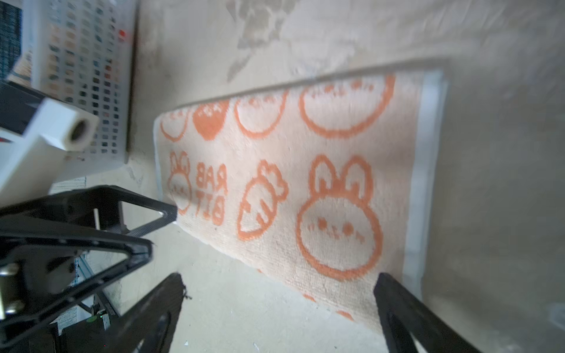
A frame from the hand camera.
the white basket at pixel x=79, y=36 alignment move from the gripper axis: left by 0.253 metres; up by 0.121 metres
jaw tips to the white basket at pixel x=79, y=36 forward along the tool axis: 0.243 metres
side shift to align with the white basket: left by 0.253 metres
